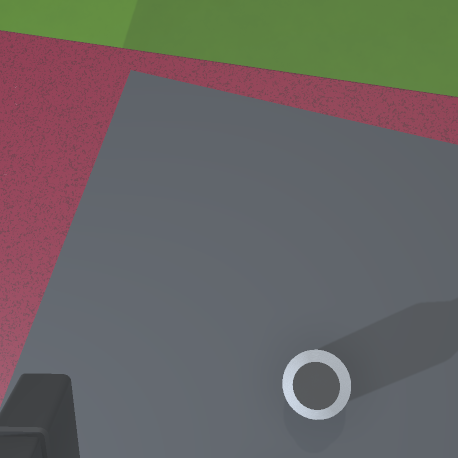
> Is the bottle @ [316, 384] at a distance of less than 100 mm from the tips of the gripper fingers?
no
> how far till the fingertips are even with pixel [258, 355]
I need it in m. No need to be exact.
0.31 m.
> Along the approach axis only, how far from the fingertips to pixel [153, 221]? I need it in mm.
397 mm ahead.
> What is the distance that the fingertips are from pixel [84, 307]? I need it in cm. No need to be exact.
Distance is 43 cm.
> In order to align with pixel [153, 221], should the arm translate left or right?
Going by the photo, left.
